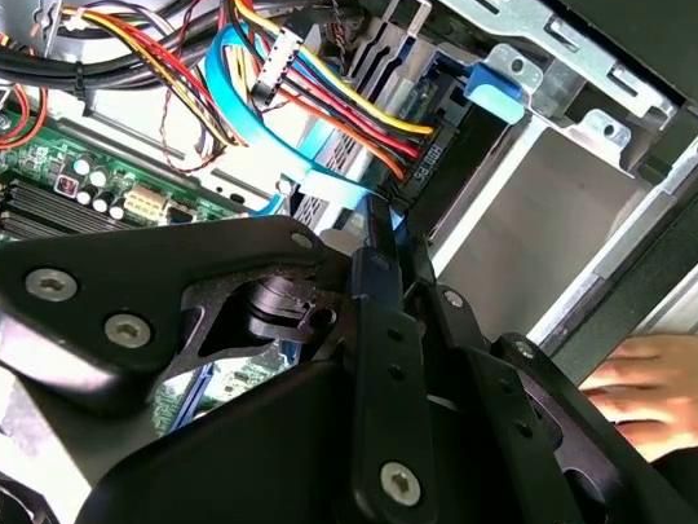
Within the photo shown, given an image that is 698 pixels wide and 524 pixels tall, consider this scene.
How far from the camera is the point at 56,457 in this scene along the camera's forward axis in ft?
0.217

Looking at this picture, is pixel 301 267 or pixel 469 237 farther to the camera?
pixel 469 237

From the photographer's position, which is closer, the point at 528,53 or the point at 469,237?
the point at 528,53

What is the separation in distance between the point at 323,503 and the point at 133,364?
31 mm

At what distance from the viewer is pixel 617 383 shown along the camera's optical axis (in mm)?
382

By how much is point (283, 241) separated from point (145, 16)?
0.191m

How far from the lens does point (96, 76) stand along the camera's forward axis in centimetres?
22.6

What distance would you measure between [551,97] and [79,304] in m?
0.134

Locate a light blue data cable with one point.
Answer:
(230, 100)

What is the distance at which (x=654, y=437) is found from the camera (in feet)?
1.217

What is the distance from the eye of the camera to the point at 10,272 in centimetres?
7.0

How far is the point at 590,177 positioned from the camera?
8.00 inches

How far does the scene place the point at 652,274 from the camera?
0.520 feet

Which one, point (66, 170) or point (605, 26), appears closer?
point (605, 26)

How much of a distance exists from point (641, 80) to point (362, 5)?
148mm

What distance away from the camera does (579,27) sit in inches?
4.93

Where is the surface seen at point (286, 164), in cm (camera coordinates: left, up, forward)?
(1.8, 2.8, 14.6)

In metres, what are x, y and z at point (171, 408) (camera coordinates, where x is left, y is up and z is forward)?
(0.129, -0.106, 0.371)
